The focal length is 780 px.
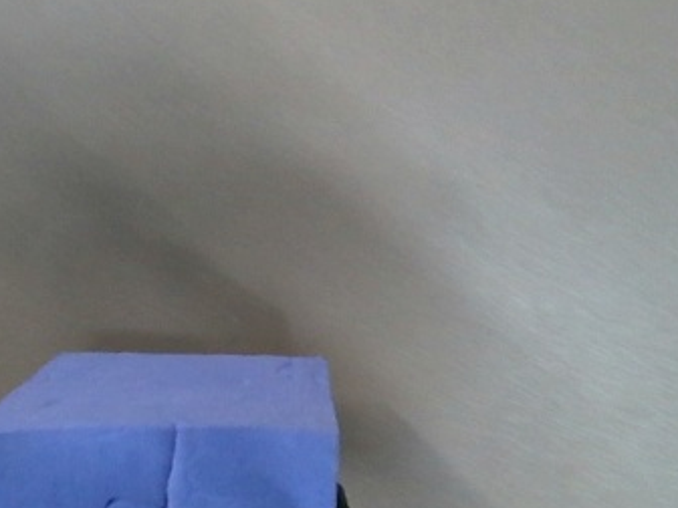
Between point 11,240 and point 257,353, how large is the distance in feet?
0.26

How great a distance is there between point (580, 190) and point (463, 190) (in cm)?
2.9

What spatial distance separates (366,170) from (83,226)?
0.263 ft

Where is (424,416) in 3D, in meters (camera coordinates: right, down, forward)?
(0.022, 0.043, 0.212)

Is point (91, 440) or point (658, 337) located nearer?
point (91, 440)

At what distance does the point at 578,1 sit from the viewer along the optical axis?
8.23 inches

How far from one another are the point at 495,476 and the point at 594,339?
0.143ft

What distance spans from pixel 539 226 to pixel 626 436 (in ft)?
0.19

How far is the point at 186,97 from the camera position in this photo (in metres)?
0.21

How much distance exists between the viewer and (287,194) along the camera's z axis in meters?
0.21

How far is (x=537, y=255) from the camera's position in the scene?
211 millimetres

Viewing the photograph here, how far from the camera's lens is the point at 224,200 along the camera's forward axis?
0.696 ft

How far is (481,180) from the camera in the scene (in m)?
0.21

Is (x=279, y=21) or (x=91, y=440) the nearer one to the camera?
(x=91, y=440)

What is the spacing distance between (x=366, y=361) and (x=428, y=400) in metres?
0.02

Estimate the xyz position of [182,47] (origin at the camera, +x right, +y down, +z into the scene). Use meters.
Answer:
(-0.043, -0.057, 0.212)

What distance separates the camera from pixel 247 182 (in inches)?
8.34

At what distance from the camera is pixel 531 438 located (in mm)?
212

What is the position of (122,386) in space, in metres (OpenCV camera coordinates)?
(-0.041, 0.025, 0.146)

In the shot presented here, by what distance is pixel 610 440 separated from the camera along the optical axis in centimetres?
21.1
